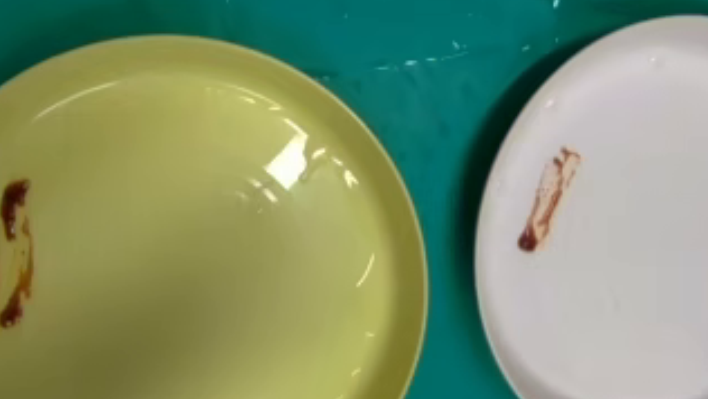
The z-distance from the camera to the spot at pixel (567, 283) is 31.6 cm.
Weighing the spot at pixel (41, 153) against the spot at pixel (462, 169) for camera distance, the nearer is the spot at pixel (41, 153).
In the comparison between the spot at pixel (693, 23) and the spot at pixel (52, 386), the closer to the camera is the spot at pixel (52, 386).
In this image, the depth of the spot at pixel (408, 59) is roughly 29.4 cm.
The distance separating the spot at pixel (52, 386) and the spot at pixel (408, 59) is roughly 18.6 cm.
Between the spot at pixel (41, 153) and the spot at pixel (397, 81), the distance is 13.7 cm.
